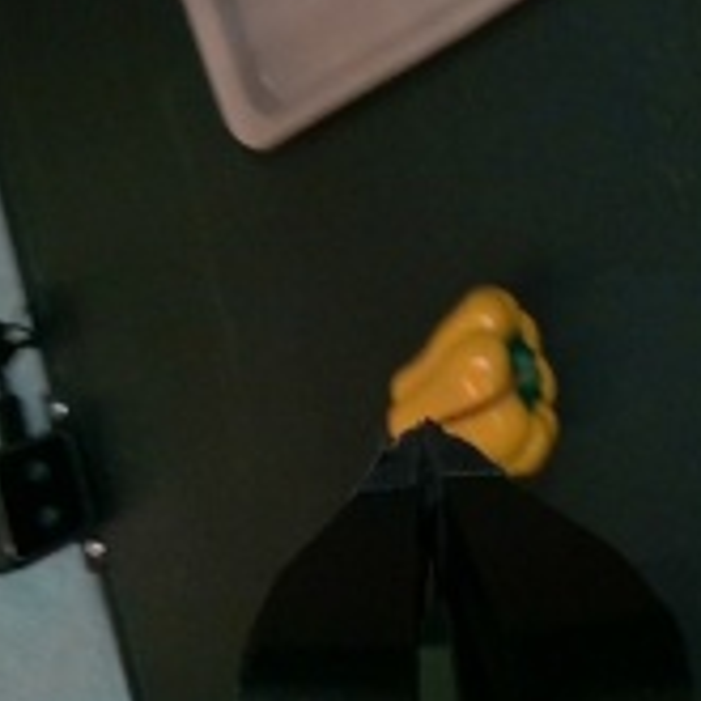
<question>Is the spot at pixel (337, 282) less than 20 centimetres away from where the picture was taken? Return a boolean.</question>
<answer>false</answer>
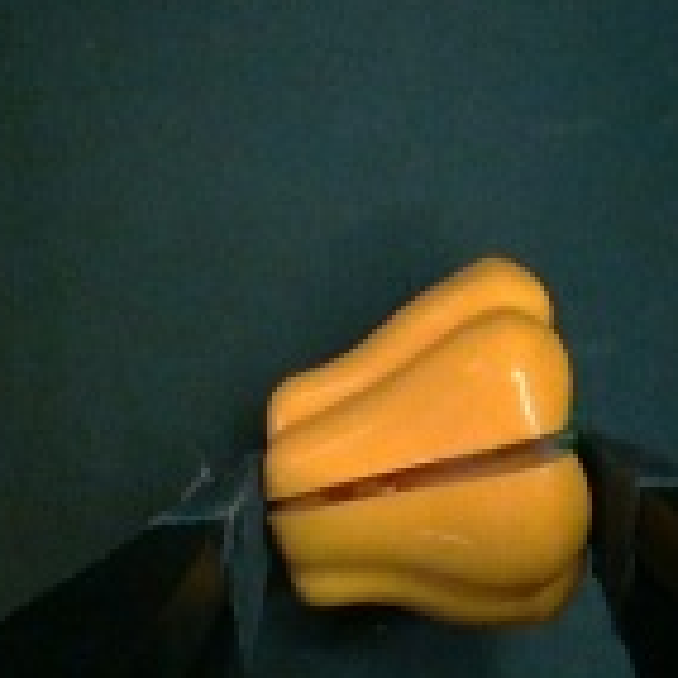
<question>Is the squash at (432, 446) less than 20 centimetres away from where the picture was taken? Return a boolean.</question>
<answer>true</answer>
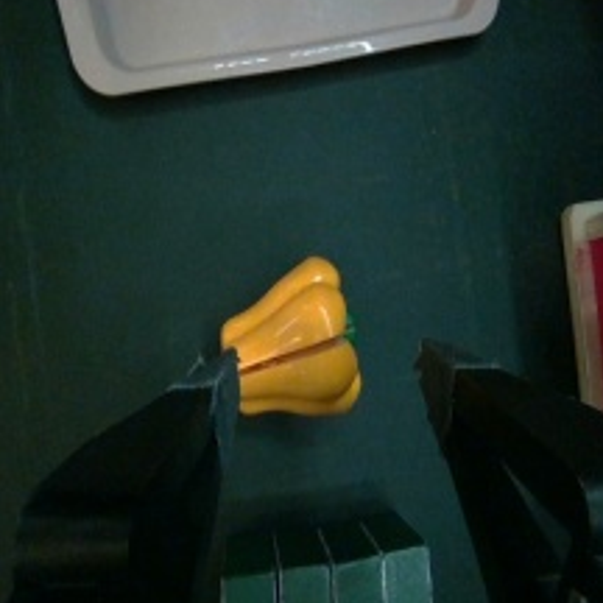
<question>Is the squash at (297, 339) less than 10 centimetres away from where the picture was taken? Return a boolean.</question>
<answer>false</answer>
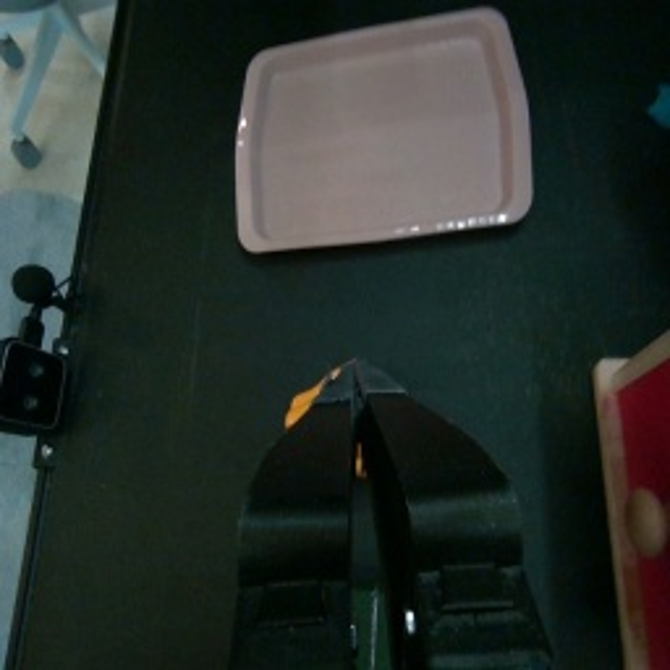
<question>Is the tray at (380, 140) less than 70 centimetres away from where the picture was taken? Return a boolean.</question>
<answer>true</answer>
